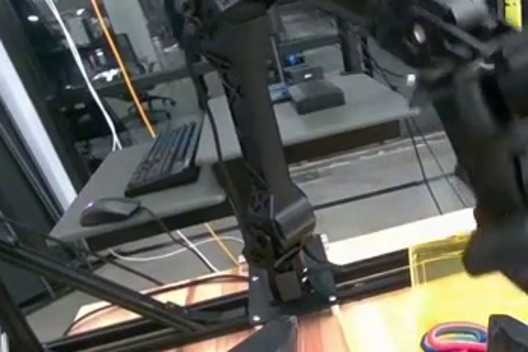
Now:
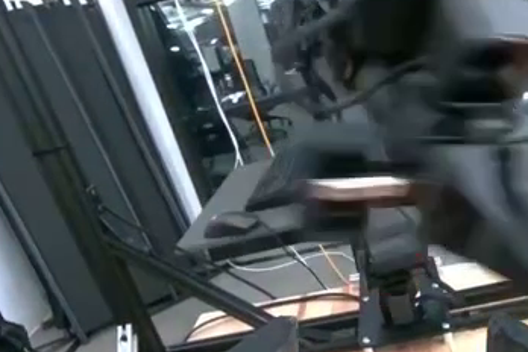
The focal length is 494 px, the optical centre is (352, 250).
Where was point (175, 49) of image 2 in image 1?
[33, 18]
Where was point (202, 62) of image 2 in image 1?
[66, 36]
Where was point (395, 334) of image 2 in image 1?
[283, 310]
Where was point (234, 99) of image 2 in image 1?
[108, 77]
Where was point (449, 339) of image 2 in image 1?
[337, 311]
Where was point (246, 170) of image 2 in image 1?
[124, 154]
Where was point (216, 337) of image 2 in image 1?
[99, 329]
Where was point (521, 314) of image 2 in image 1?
[399, 283]
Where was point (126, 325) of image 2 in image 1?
out of view
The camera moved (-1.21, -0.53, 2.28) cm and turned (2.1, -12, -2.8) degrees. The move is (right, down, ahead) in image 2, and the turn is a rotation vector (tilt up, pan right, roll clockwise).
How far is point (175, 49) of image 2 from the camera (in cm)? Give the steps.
Match in image 1: (33, 18)
Lens distortion: small
With the camera's turn undone = (33, 18) rotated by (-2.1, 12, 2.8) degrees = (177, 50)
Shift in x = 177 - 175 = 2 px, too small to triangulate
Depth by eye ≈ 345.0 cm
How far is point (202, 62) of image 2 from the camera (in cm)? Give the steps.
Match in image 1: (66, 36)
Lens distortion: small
With the camera's turn undone = (66, 36) rotated by (-2.1, 12, 2.8) degrees = (203, 65)
Shift in y = 65 - 62 = 3 px, too small to triangulate
Depth by eye ≈ 346.1 cm
